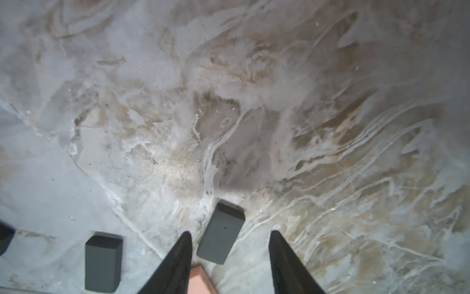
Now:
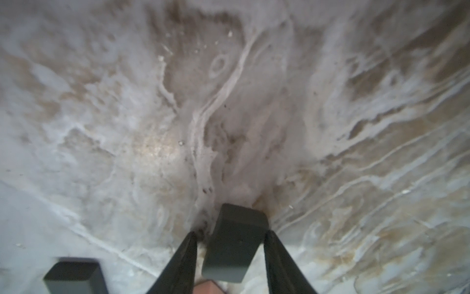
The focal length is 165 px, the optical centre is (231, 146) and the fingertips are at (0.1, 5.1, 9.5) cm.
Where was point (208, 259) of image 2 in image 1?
[201, 245]
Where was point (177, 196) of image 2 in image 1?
[189, 194]
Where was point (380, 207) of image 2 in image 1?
[318, 218]
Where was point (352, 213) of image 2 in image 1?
[301, 220]
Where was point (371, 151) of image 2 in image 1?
[309, 179]
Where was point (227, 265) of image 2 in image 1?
[214, 248]
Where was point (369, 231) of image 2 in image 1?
[312, 236]
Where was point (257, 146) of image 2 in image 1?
[242, 168]
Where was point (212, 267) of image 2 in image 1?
[204, 251]
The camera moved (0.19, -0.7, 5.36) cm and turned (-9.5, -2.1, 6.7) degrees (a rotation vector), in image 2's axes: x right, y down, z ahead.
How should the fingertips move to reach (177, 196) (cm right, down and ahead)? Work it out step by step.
Match in image 1: (189, 194)
Lens distortion: small
Corrected for the turn = (189, 194) rotated by (9.5, 2.1, -6.7) degrees = (201, 169)
Disparity in y = 169 - 196 = -27 px
Pixels from centre = 169 - 146 = 23 px
Depth = (focal length * move down - pixels from centre * move ahead) / disparity = (165 * (-0.7) - 23 * 5.36) / (-27) = (-115.5 - 123.28) / (-27) = -238.78 / (-27) = 8.8 cm
Right of the camera ~ -2.9 cm
Down from the camera ~ 2.5 cm
From the fingertips = (right, down, depth) - fingertips = (-2.9, 2.5, 8.8) - (0.1, 5.1, 9.5) = (-3.0, -2.6, -0.7) cm
Between the fingers? no
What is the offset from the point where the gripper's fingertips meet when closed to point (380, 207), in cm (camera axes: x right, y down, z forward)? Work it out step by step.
Match in image 1: (318, 218)
Lens distortion: small
Corrected for the turn = (318, 218) rotated by (9.5, 2.1, -6.7) degrees = (327, 178)
Disparity in x = 327 - 380 = -53 px
Pixels from centre = 327 - 231 = 96 px
Depth = (focal length * move right - pixels from centre * move ahead) / disparity = (165 * 0.19 - 96 * 5.36) / (-53) = (31.35 - 514.56) / (-53) = -483.21 / (-53) = 9.1 cm
Right of the camera ~ 8.2 cm
Down from the camera ~ 3.2 cm
From the fingertips = (right, down, depth) - fingertips = (8.2, 3.2, 9.1) - (0.1, 5.1, 9.5) = (8.1, -1.9, -0.4) cm
Between the fingers? no
